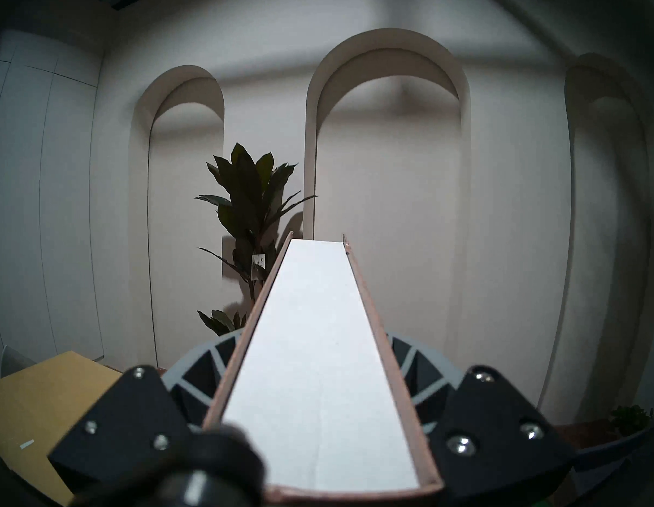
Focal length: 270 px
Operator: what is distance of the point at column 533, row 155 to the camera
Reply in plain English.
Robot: Around 109.0 cm.
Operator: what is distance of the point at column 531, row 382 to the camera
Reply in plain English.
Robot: Around 117.9 cm.
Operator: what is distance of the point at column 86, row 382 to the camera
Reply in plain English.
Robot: Around 59.1 cm.
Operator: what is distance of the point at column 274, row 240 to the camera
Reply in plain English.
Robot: Around 141.2 cm.
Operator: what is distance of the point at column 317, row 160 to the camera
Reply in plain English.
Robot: Around 151.3 cm.
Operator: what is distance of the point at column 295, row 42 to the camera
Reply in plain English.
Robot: Around 127.8 cm.
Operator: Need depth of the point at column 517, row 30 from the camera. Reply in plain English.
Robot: Maybe 102.1 cm.
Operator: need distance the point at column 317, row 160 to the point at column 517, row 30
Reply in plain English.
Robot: They're about 126.9 cm apart.
